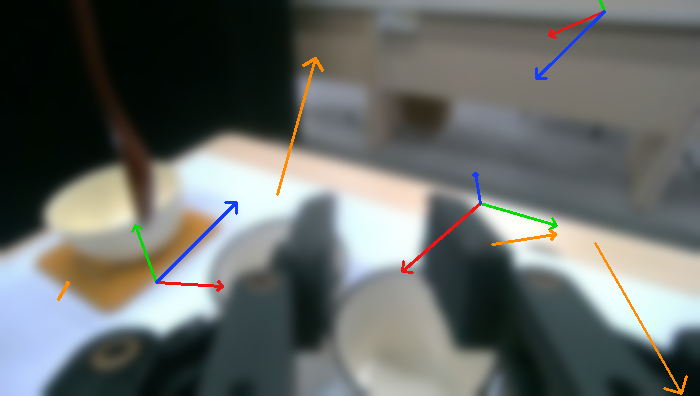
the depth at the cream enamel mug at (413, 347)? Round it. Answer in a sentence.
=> The cream enamel mug at (413, 347) is at a depth of 25 cm.
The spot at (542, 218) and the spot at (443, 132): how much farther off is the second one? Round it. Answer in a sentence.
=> Along the depth axis, the spot at (443, 132) lies beyond the spot at (542, 218) by 165 cm.
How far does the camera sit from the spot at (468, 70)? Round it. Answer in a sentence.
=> From the lens, the spot at (468, 70) is about 148 cm away.
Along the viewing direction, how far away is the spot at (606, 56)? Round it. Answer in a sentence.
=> From the lens, the spot at (606, 56) is about 123 cm away.
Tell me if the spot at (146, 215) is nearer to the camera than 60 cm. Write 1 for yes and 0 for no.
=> 1
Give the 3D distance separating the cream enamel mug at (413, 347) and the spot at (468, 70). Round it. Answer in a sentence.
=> As the crow flies, the cream enamel mug at (413, 347) to the spot at (468, 70) is 145 cm.
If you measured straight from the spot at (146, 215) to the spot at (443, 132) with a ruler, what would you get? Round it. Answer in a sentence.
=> Going straight from the spot at (146, 215) to the spot at (443, 132) covers 201 cm.
